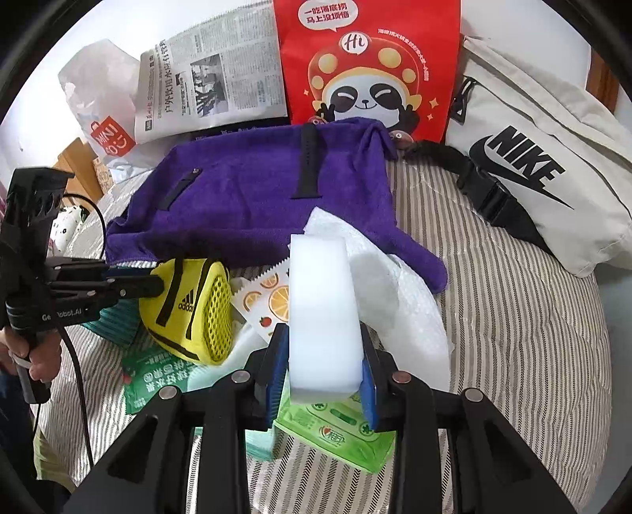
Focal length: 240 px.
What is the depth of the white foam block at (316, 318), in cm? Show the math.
Physical span: about 2.9 cm
Opposite edges: (290, 318), (358, 318)
Apparent span = 358 - 290 = 68 px
Depth = focal length * physical span / apparent span = 240 * 2.9 / 68 = 10.2 cm
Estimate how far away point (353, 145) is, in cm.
28.4
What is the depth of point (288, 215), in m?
0.239
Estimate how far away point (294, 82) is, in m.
0.261
